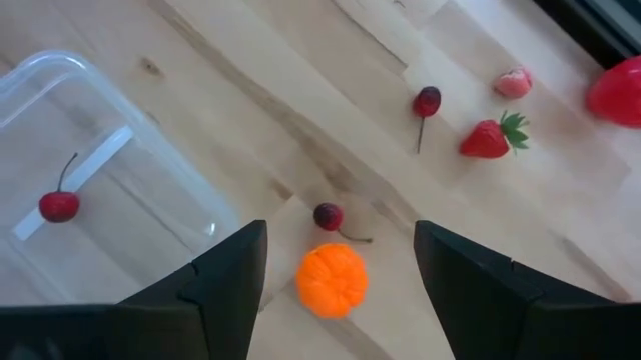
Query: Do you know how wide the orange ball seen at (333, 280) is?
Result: Roughly 2.0 in.
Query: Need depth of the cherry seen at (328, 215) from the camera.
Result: Estimated at 9.6 in.
